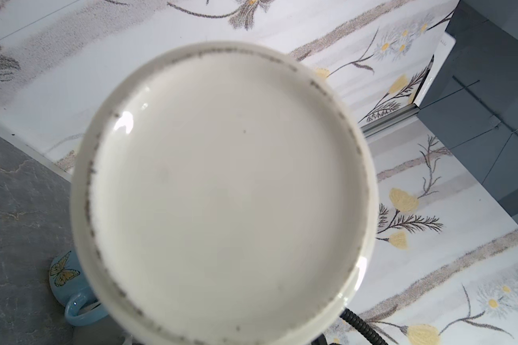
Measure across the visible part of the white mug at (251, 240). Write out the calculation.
True size ≈ 7.1 cm
Edge pixels: (89, 126), (344, 306)
Apparent size = √((344 − 89)² + (306 − 126)²) = 312 px
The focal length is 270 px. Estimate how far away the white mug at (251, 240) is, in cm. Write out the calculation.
Distance from the camera = focal length × true size ÷ apparent size = 270 × 7.1 ÷ 312 = 6.1 cm
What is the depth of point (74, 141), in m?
0.503
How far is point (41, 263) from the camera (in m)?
0.367
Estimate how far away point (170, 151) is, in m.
0.066
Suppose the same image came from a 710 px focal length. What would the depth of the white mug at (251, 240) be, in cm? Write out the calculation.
Distance from the camera = focal length × true size ÷ apparent size = 710 × 7.1 ÷ 312 = 16.2 cm
